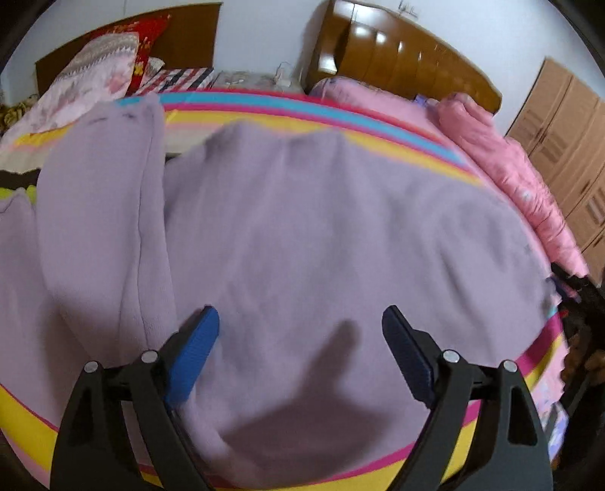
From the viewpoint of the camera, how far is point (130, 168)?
0.17m

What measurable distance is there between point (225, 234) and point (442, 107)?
1.40 m

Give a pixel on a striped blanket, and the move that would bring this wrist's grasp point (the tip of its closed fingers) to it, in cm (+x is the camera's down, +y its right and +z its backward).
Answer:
(424, 140), offset (-27.5, 27.2, -29.5)

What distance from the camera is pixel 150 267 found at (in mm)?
120

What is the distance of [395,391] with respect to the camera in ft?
0.36

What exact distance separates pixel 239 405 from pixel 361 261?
0.12 m

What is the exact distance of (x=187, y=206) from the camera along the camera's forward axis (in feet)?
0.51

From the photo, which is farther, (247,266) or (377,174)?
(377,174)

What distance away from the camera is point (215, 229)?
0.15m

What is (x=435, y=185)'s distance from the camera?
0.25 meters

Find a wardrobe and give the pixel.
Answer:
(567, 144)

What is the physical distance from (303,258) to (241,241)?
42 millimetres

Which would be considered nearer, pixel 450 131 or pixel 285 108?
pixel 285 108

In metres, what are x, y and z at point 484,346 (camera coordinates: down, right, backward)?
(0.081, 0.152, -0.137)

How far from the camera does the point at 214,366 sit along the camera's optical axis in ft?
0.33

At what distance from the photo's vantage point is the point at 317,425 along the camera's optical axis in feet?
0.31

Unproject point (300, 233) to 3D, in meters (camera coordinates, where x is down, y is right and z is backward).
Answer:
(-0.011, 0.000, -0.164)

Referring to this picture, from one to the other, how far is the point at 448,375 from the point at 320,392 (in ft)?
0.23

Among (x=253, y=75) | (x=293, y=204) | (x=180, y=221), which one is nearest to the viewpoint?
(x=180, y=221)
